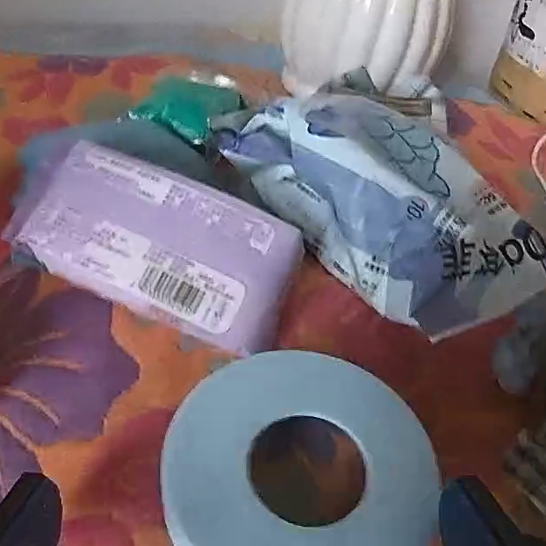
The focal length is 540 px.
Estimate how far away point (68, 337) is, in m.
0.157
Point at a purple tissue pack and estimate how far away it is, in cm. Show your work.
Position in the image: (154, 240)
Edges: (129, 308), (186, 178)
Apparent span = sqrt((186 - 129)**2 + (308 - 178)**2) = 142 px
Physical span ~ 4.2 cm
Depth = focal length * physical span / apparent span = 540 * 4.2 / 142 = 16.0 cm
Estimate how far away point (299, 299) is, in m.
0.180
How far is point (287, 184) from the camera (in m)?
0.182
